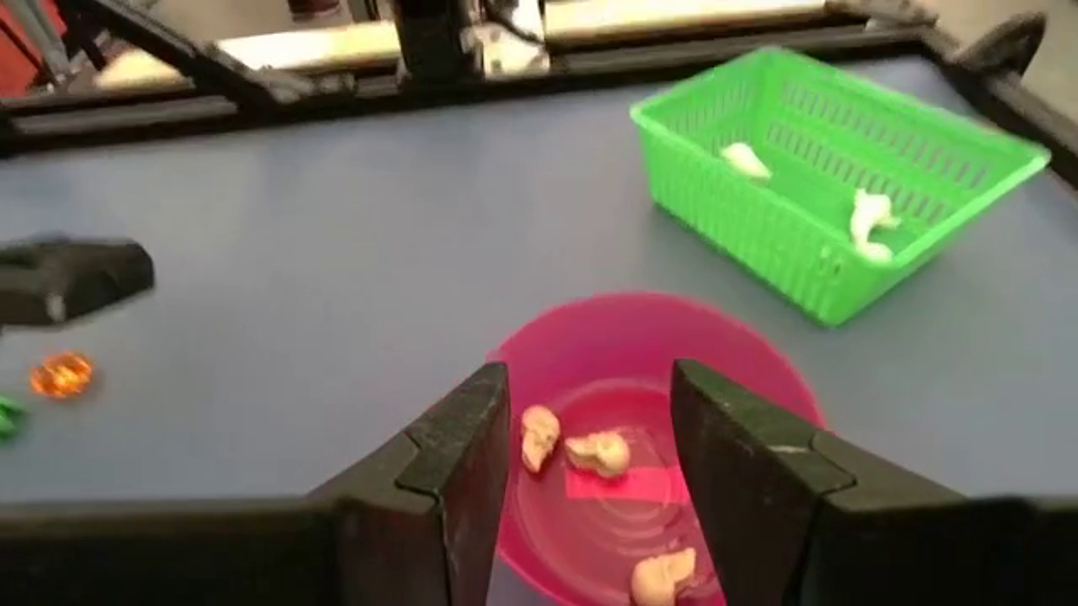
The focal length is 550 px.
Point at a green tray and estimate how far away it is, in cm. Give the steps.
Location: (792, 253)
Edges: (634, 122), (949, 241)
Size in pixels = sqrt((949 - 634)^2 + (241 - 122)^2) = 337 px
Physical size ≈ 14.9 cm
Depth = focal length * physical size / size in pixels = 550 * 14.9 / 337 = 24.3 cm
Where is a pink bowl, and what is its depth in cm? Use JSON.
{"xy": [767, 379], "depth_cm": 19.5}
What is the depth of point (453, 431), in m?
0.075
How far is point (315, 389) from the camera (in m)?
0.256
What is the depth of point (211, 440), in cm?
24.1
